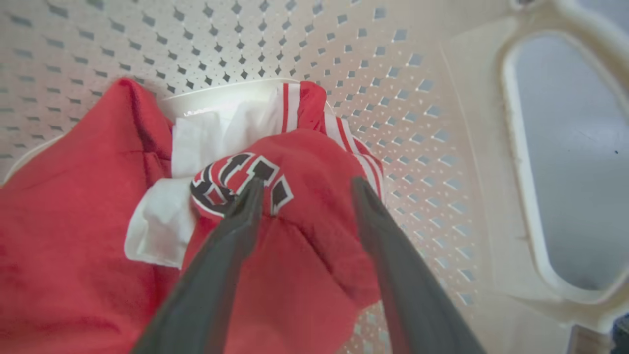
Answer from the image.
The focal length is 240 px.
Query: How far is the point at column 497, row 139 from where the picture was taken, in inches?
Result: 4.1 inches, roughly.
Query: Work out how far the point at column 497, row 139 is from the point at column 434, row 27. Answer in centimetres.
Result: 5.5 centimetres
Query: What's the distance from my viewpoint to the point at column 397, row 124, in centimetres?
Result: About 15.6 centimetres from the camera.
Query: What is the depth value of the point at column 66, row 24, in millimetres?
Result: Roughly 95 millimetres from the viewpoint.
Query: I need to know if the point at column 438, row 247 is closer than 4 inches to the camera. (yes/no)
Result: no
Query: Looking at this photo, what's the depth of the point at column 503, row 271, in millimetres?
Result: Depth: 115 millimetres.
